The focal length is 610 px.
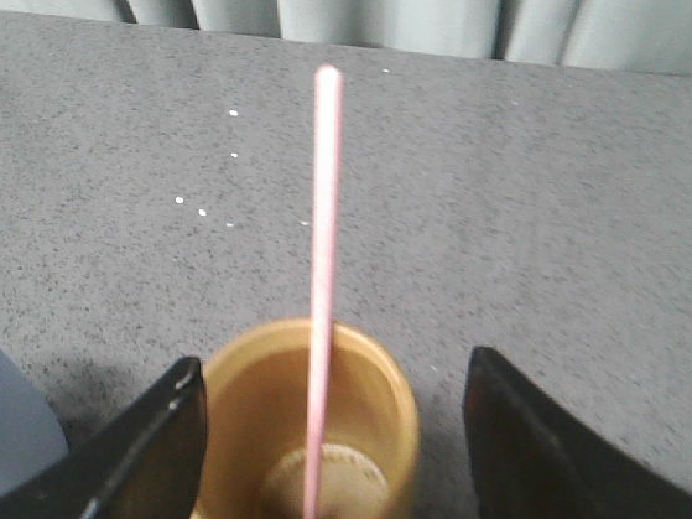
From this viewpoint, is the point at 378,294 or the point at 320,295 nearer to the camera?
the point at 320,295

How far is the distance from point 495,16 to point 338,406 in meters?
0.361

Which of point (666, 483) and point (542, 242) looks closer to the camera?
point (666, 483)

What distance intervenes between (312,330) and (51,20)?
0.515 meters

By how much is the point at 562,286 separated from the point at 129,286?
27.4 centimetres

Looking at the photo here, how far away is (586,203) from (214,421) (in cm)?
30.0

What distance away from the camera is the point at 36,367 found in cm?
36.6

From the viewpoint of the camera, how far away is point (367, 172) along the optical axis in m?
0.443

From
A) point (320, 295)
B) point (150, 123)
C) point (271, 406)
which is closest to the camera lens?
point (320, 295)

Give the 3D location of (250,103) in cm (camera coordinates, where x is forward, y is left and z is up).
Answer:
(49.4, 7.8, 12.8)

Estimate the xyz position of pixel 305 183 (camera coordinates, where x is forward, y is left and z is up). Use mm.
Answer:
(440, 30, 55)

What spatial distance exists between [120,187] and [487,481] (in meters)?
0.403

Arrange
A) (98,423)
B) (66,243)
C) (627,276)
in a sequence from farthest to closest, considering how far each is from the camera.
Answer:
(66,243) → (627,276) → (98,423)

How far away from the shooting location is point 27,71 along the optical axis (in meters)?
0.534

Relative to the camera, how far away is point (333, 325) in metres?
0.227

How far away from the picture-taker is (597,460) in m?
0.077

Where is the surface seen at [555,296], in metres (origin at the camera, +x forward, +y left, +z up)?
(0.376, -0.127, -0.022)

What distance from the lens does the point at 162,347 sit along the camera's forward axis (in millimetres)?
369

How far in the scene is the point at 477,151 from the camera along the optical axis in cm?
44.8

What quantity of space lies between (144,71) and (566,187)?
362mm

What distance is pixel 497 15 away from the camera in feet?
1.604

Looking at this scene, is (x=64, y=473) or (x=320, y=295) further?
(x=320, y=295)

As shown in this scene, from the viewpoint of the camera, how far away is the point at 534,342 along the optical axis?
1.178 feet
